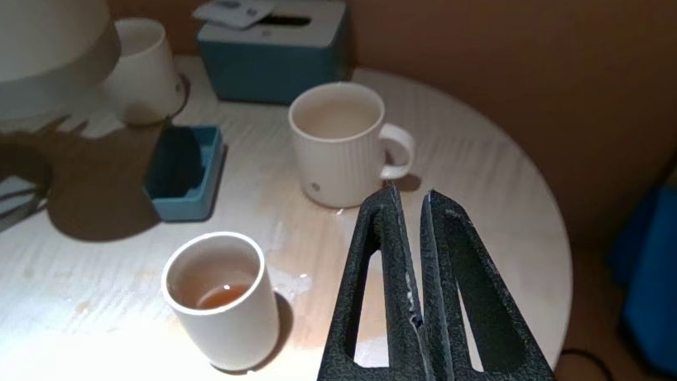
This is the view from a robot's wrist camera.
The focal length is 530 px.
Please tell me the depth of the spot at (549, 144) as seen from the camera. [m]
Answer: About 0.790 m from the camera.
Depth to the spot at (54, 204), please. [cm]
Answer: 59.9 cm from the camera.
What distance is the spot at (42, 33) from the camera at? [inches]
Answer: Its depth is about 15.0 in.
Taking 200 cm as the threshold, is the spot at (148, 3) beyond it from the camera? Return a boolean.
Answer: false
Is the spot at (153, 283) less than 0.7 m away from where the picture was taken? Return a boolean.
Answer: true
